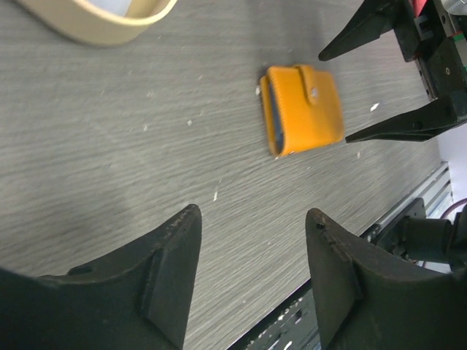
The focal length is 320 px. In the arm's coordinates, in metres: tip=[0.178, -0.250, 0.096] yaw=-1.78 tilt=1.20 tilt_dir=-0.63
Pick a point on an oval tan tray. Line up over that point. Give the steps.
Oval tan tray: at (82, 21)
Where the gripper would land: (160, 216)
Gap right in the image ≈ -0.065 m
Gap up in the image ≈ 0.094 m
Image right, in the arm's axes = (cos(yaw), sin(yaw)) = (cos(-1.78), sin(-1.78)) = (-0.208, -0.978)
Image up, in the arm's axes = (-sin(yaw), cos(yaw)) = (0.978, -0.208)
Move = gap right × image right + gap up × image up = -0.065 × (-0.208, -0.978) + 0.094 × (0.978, -0.208) = (0.105, 0.044) m
Target = tip + move = (0.178, -0.250) + (0.105, 0.044) = (0.283, -0.206) m
Length of the move = √(0.105² + 0.044²) = 0.114 m
Already lined up (within 0.02 m)? 0.114 ≥ 0.02, so no
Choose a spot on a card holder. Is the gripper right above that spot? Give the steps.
Card holder: at (303, 118)
Where the gripper would land: (160, 216)
Gap right in the image ≈ 0.125 m
Gap up in the image ≈ 0.091 m
Image right, in the arm's axes = (cos(yaw), sin(yaw)) = (cos(-1.78), sin(-1.78)) = (-0.208, -0.978)
Image up, in the arm's axes = (-sin(yaw), cos(yaw)) = (0.978, -0.208)
Move = gap right × image right + gap up × image up = 0.125 × (-0.208, -0.978) + 0.091 × (0.978, -0.208) = (0.063, -0.141) m
Target = tip + move = (0.178, -0.250) + (0.063, -0.141) = (0.241, -0.391) m
Length of the move = √(0.063² + (-0.141)²) = 0.154 m
Lined up (within 0.02 m)? 0.154 ≥ 0.02, so no
